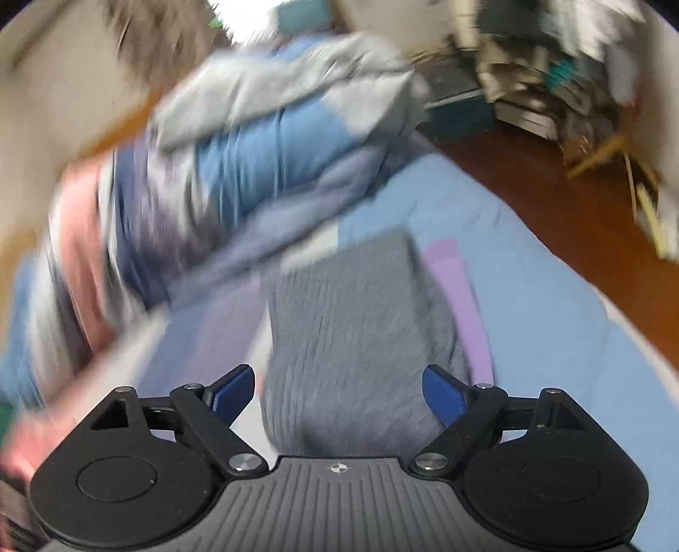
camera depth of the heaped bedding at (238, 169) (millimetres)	523
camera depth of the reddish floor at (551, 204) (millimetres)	1072
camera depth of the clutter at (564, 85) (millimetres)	921
